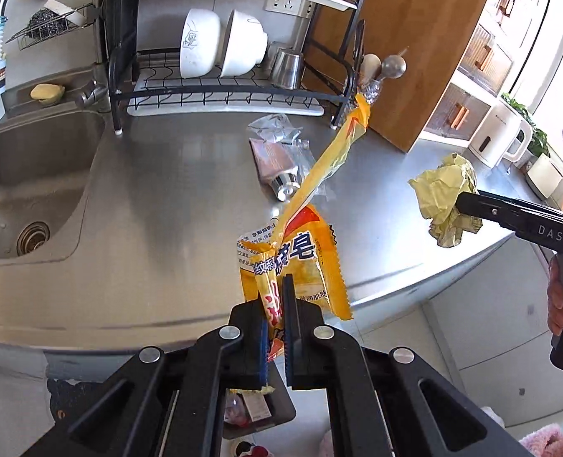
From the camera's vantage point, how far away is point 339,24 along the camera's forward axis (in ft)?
1.427

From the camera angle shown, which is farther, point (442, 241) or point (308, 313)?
point (442, 241)

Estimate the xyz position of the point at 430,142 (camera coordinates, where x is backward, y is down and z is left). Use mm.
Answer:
(-612, -238, -425)

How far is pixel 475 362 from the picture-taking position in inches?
35.56

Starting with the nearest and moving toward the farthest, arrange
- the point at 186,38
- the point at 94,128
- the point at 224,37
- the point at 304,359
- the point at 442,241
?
the point at 304,359
the point at 442,241
the point at 186,38
the point at 224,37
the point at 94,128

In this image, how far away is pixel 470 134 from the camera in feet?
2.180

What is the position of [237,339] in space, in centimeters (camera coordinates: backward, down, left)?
(-7.3, 3.4, 1.4)

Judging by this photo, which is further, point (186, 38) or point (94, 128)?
point (94, 128)

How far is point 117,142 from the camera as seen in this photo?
33.2cm

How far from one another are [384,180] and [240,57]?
350 mm

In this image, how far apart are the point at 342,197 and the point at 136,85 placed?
1.412 feet

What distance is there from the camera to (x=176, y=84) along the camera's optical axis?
0.399 metres

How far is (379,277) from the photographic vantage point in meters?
0.297

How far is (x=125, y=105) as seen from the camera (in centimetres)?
33.5

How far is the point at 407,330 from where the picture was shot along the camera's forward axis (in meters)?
1.152

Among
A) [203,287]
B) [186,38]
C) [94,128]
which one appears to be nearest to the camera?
[203,287]

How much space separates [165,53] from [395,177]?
56.5 centimetres

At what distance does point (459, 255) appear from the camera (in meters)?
0.360

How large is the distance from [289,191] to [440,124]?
556mm

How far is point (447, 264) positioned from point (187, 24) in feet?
1.918

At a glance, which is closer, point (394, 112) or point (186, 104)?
point (186, 104)

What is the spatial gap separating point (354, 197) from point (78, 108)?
23.44 inches

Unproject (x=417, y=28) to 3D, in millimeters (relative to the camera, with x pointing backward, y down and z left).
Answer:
(-337, -389, -271)
